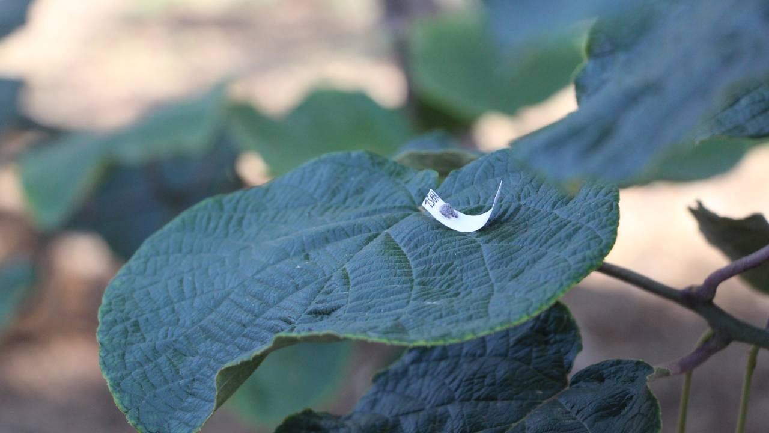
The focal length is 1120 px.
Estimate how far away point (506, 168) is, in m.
0.249
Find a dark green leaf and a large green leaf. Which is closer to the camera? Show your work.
Dark green leaf: pixel (318, 128), depth ≈ 51.1 cm
Large green leaf: pixel (336, 273), depth ≈ 23.7 cm
Depths: 23.7 < 51.1
Closer: large green leaf
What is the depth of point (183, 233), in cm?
25.7
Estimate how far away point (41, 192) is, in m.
0.524
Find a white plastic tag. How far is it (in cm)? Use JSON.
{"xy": [455, 215], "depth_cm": 24.4}
